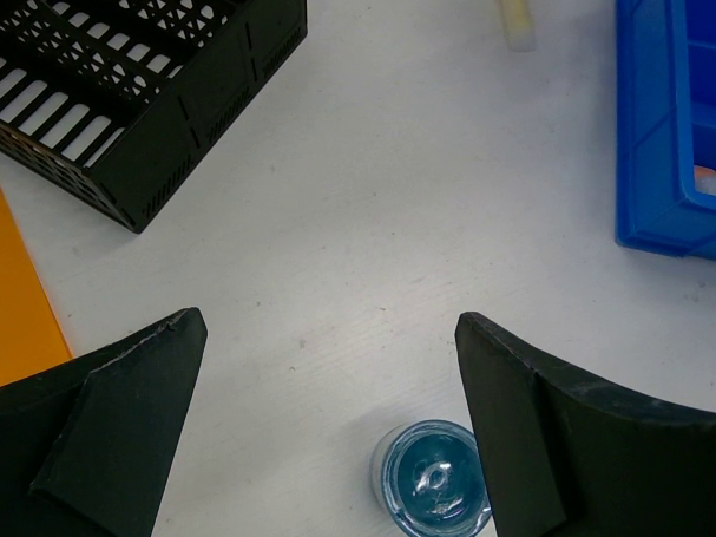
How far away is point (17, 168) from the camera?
0.371m

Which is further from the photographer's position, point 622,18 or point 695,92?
point 622,18

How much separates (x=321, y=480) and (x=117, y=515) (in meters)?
0.235

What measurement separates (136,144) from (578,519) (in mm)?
317

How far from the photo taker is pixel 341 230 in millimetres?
375

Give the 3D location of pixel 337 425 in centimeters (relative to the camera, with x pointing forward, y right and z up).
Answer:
(32.3, -1.4, -11.0)

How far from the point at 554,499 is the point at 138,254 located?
1.135ft

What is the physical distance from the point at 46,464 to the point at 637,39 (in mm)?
521

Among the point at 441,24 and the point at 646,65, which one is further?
the point at 441,24

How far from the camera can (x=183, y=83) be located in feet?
1.030

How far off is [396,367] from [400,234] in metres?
0.107

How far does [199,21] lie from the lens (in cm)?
43.3

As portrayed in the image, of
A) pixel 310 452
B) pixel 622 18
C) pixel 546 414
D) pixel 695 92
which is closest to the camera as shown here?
pixel 546 414

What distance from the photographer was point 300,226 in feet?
1.225

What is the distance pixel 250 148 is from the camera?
39.5cm

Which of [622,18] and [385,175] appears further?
[622,18]

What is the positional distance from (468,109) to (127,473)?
410mm

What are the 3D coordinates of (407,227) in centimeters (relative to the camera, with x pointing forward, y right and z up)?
(38.0, 4.0, 3.4)

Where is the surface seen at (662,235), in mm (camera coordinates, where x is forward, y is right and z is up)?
(359, 234, 25)

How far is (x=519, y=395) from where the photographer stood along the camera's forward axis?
9.6cm

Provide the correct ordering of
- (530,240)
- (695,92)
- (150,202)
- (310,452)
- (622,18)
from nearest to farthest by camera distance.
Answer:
(310,452) → (150,202) → (530,240) → (695,92) → (622,18)

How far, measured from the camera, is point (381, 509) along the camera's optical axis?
1.007 ft

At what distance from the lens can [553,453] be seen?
8.0 cm
